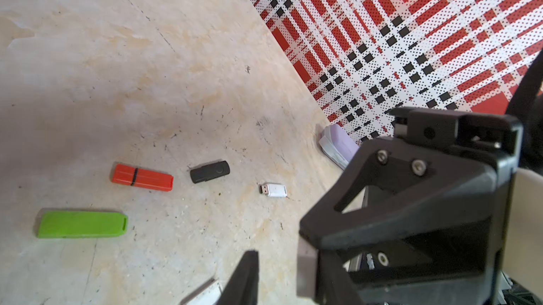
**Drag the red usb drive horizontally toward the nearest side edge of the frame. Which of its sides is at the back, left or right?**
Right

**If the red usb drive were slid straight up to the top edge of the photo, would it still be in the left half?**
Yes

